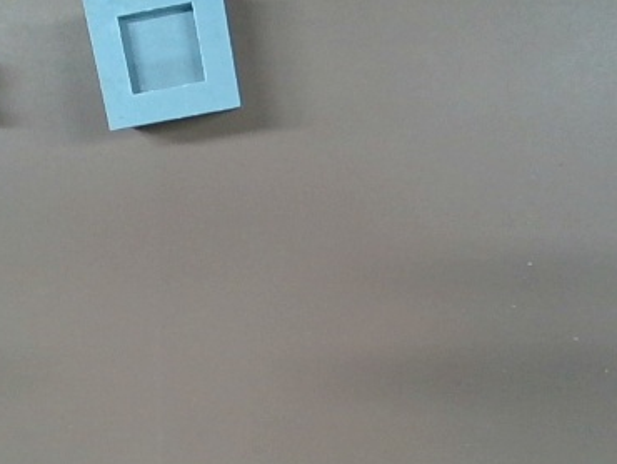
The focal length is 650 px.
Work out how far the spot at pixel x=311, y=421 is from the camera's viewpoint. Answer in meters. 0.562 m
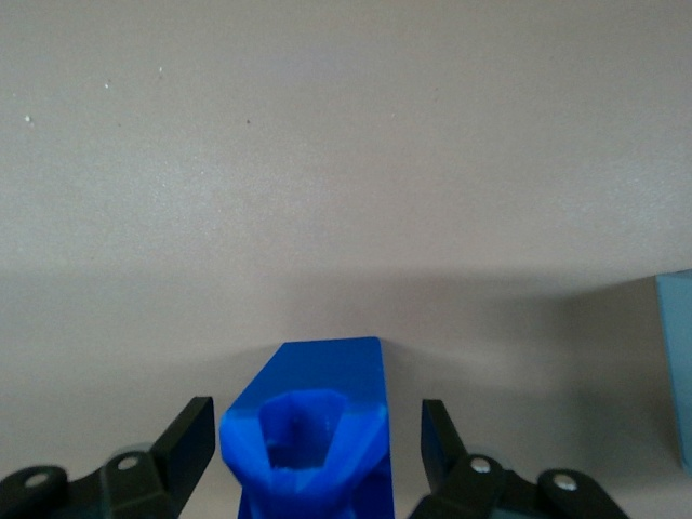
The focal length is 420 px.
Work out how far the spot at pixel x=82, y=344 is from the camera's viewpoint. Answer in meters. 0.197 m
